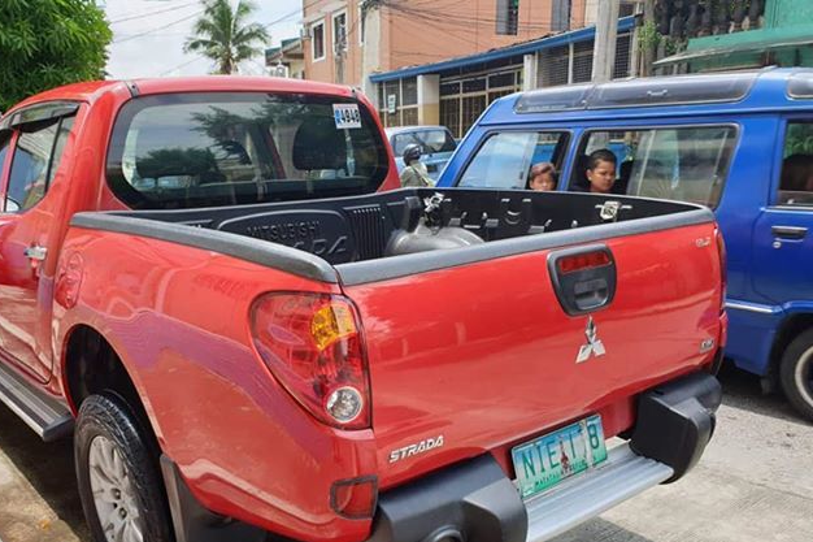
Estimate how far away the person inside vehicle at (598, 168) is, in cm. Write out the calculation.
Edge pixels: (600, 148), (600, 193)
Real size: about 31.5 cm
Size in the image = 193 - 148 = 45 px
Focal length: about 770 px
Distance from the camera = focal length * real size / size in the image = 770 * 31.5 / 45 = 539.0 cm
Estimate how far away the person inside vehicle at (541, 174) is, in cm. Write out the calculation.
Edge pixels: (528, 176), (556, 176)
Real size: about 20.3 cm
Size in the image = 556 - 528 = 28 px
Distance from the camera = focal length * real size / size in the image = 770 * 20.3 / 28 = 558.2 cm
